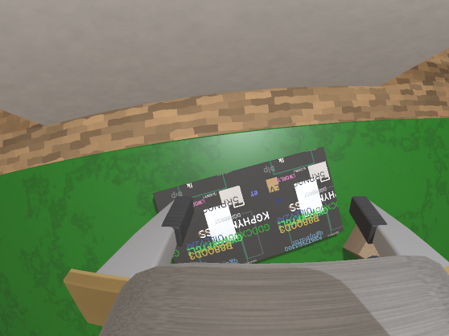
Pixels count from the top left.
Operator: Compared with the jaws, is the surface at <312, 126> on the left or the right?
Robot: right
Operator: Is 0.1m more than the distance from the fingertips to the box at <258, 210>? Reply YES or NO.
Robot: NO
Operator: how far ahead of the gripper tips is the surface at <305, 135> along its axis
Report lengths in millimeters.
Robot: 261mm
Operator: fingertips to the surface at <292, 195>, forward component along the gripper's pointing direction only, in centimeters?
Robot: 20.1cm
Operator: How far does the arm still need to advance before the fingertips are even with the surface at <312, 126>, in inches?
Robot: 10.6in
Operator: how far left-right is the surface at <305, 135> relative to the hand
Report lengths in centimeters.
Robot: right: 6.7cm
